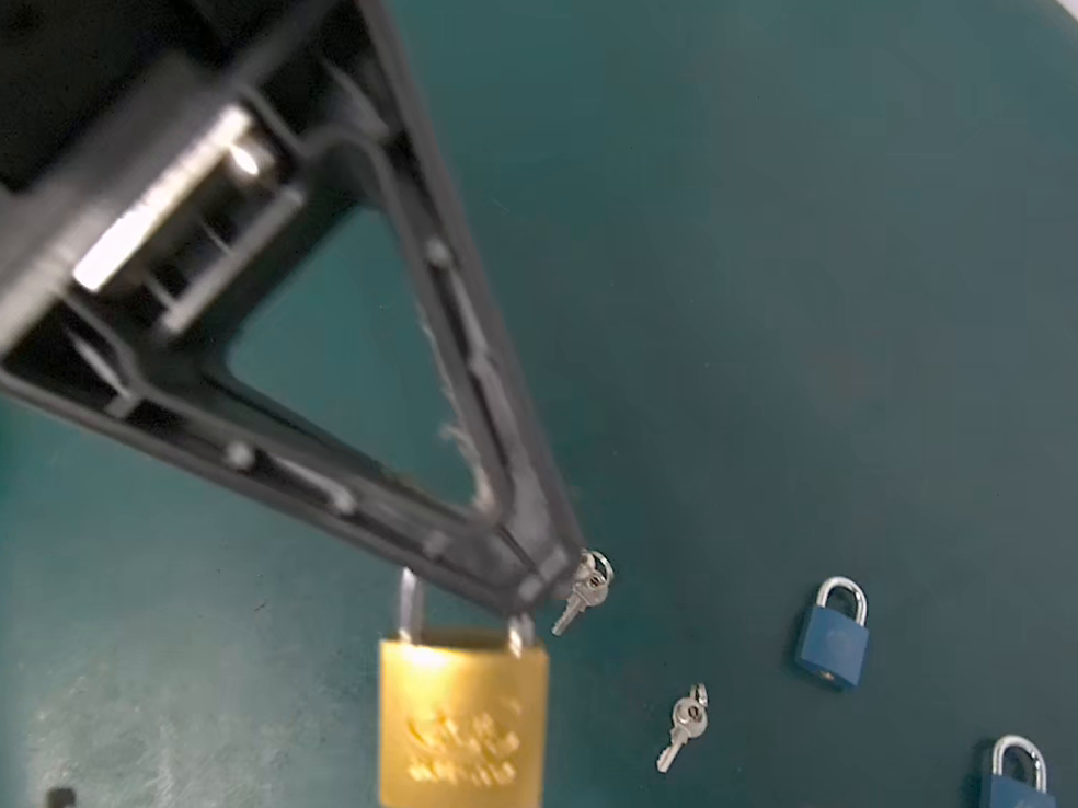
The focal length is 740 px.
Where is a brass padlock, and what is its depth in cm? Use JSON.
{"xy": [462, 729], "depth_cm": 10.8}
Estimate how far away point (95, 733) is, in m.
0.296
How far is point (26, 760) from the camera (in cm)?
29.1
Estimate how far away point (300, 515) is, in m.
0.101
